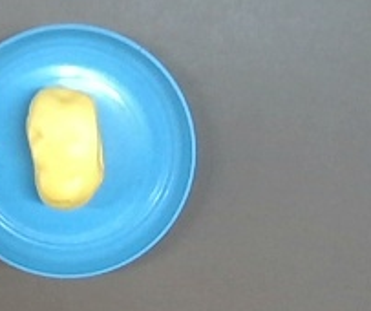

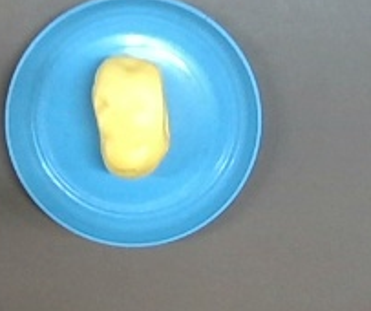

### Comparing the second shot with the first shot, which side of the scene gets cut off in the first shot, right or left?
Left

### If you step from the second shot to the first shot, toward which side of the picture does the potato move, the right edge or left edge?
Left edge

